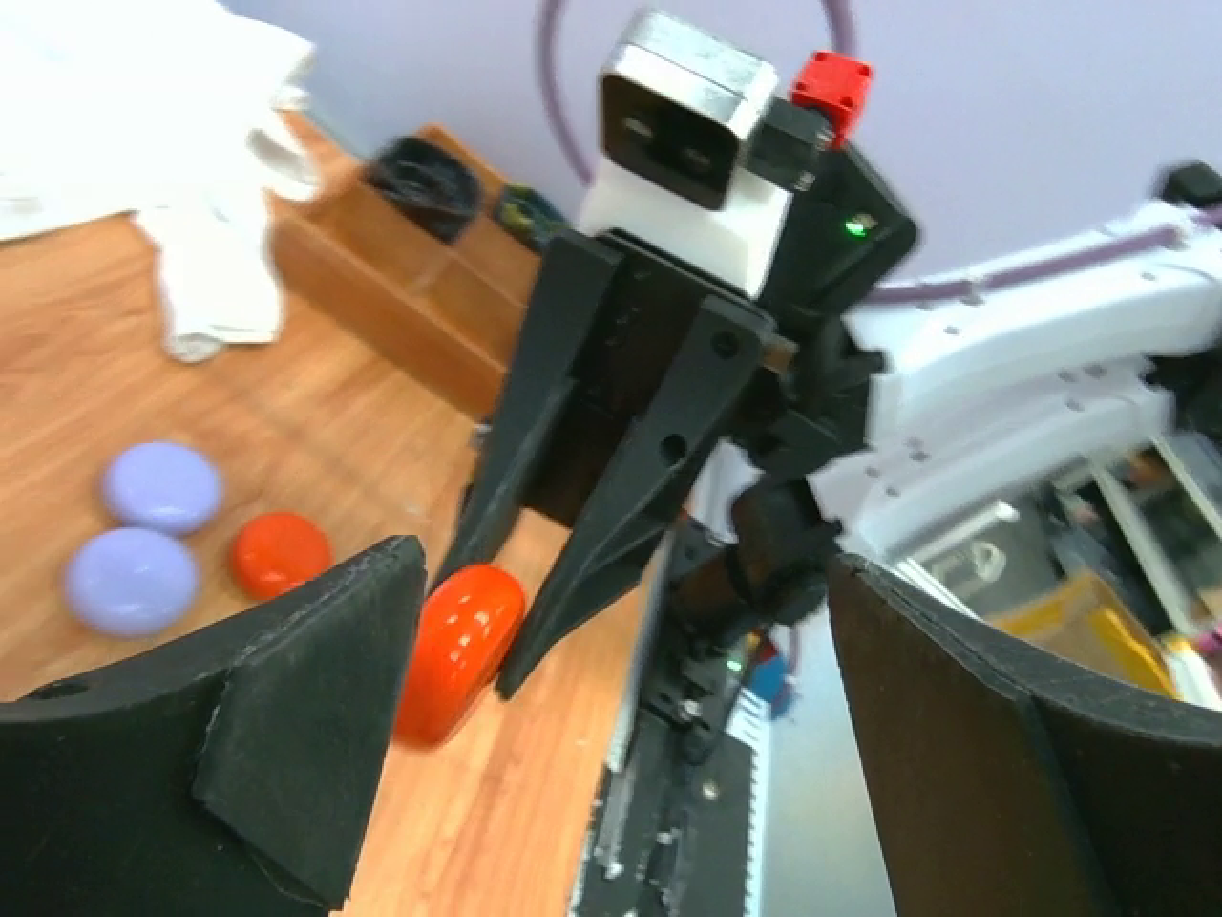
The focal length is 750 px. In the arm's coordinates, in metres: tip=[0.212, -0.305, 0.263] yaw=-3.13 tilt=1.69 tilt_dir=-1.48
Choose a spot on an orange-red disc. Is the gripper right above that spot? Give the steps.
Orange-red disc: pixel (472, 612)
Spot straight below the gripper: (484, 677)
Offset right in the image ~ -0.009 m
Offset up in the image ~ 0.012 m
Image right, in the arm's axes = (cos(yaw), sin(yaw)) = (cos(-3.13), sin(-3.13)) = (-1.000, -0.012)
Image up, in the arm's axes = (-sin(yaw), cos(yaw)) = (0.012, -1.000)
Move = offset right * image right + offset up * image up = -0.009 * (-1.000, -0.012) + 0.012 * (0.012, -1.000) = (0.009, -0.012) m
Goal = tip + move = (0.212, -0.305) + (0.009, -0.012) = (0.221, -0.317) m
Length of the move = sqrt(0.009**2 + (-0.012)**2) = 0.015 m
Lined up (within 0.02 m)? 0.015 < 0.02, so yes
